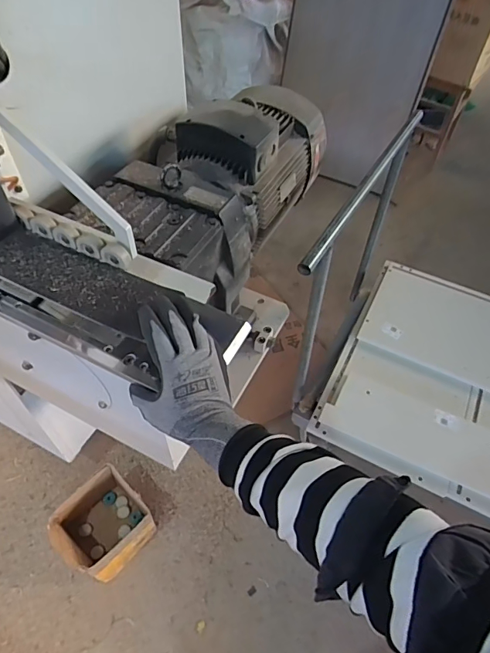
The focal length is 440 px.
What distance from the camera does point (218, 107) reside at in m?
0.81

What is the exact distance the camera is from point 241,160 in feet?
2.61

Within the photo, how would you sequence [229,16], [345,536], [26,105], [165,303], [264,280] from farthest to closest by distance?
[229,16], [264,280], [26,105], [165,303], [345,536]

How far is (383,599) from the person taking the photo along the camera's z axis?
0.870 ft

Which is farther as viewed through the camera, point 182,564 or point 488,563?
point 182,564

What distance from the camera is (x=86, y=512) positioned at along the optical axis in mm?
1234

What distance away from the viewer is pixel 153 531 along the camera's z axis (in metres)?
1.21

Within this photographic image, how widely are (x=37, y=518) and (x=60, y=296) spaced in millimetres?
1014

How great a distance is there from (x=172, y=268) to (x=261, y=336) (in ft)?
1.05

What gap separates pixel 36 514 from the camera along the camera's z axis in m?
1.25

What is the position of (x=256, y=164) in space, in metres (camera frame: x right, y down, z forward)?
(0.022, -0.299, 0.800)

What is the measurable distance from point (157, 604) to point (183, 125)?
1147 millimetres

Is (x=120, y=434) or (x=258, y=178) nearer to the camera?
(x=120, y=434)

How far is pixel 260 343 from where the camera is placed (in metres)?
0.88

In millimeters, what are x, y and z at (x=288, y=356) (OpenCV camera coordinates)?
(162, 114, 1621)

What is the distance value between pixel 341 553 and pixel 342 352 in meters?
0.99

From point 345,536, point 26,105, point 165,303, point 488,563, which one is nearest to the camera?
point 488,563

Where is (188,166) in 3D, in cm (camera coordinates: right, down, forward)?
(-10.5, -30.1, 81.7)

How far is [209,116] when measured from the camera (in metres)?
0.79

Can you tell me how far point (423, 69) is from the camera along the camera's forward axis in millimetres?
1904

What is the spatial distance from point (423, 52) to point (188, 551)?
7.108 ft

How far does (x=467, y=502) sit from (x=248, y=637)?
0.64 meters

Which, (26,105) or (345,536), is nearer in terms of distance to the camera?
(345,536)
